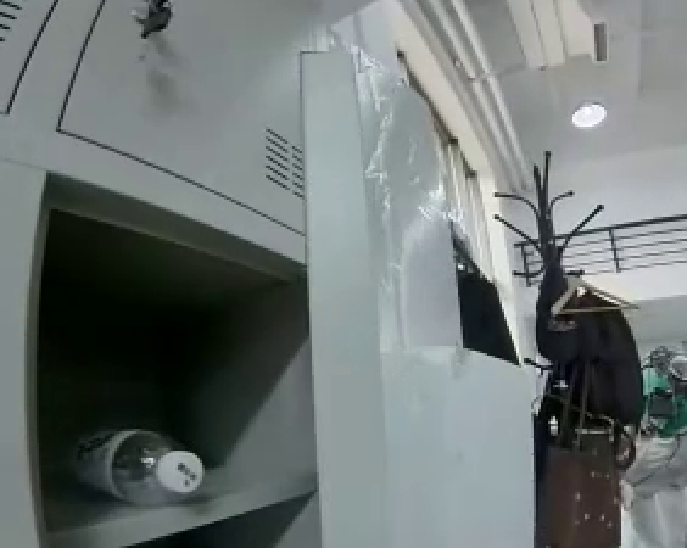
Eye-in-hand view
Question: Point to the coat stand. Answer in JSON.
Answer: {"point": [544, 220]}

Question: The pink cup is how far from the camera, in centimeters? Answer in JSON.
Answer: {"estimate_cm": null}

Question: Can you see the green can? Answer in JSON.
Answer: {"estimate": false}

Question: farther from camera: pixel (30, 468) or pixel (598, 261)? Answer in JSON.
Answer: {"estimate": "pixel (598, 261)"}

